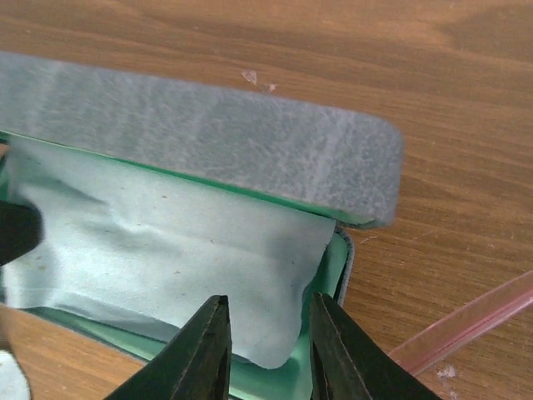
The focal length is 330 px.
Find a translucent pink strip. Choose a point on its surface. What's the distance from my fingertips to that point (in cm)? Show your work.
Where the fingertips would meet: pixel (269, 313), depth: about 9.6 cm
Translucent pink strip: pixel (466, 325), depth: about 11.4 cm
Forward = object depth - fingertip depth = 11.4 - 9.6 = 1.8 cm
Right of the fingertips: about 7.0 cm
Down from the fingertips: about 1.1 cm
Straight-line distance = sqrt(forward^2 + right^2 + down^2) = sqrt(1.8^2 + 7.0^2 + 1.1^2) = 7.3 cm
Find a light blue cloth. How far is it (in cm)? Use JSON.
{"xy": [157, 242], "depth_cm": 12.4}
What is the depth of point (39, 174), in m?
0.13
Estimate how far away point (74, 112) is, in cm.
6.1
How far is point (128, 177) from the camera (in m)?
0.12
